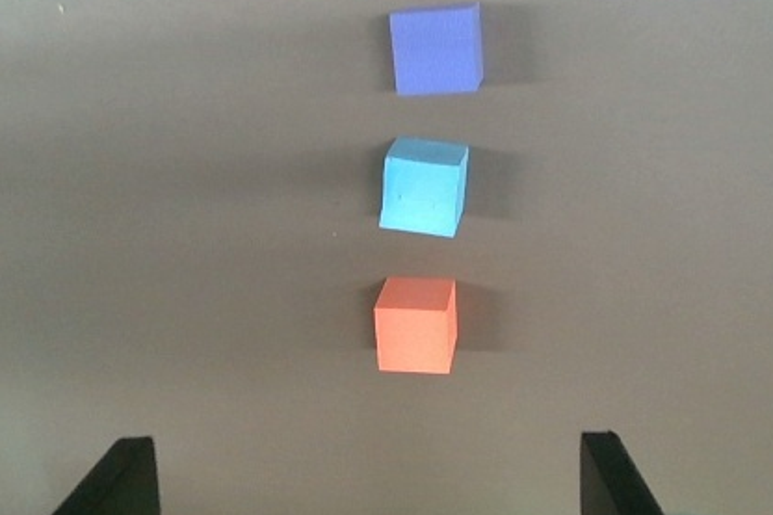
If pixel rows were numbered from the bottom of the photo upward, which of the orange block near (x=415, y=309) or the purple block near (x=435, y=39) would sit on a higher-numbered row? The purple block
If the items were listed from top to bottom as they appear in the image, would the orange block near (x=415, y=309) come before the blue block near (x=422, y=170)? No
